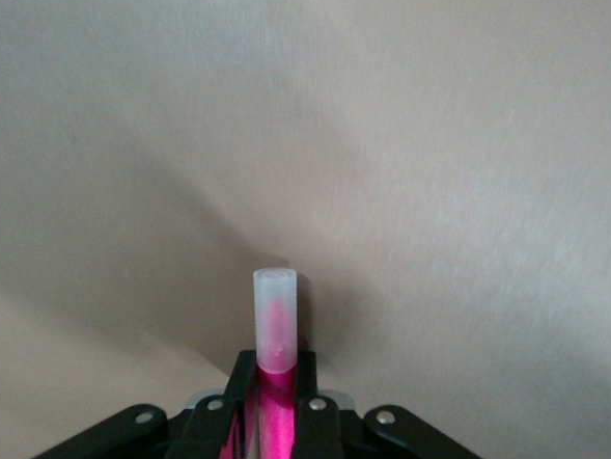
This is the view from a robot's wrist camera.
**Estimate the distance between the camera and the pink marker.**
14.0 cm

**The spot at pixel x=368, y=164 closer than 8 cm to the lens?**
Nope

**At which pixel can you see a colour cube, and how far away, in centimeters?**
This photo doesn't show any colour cube.

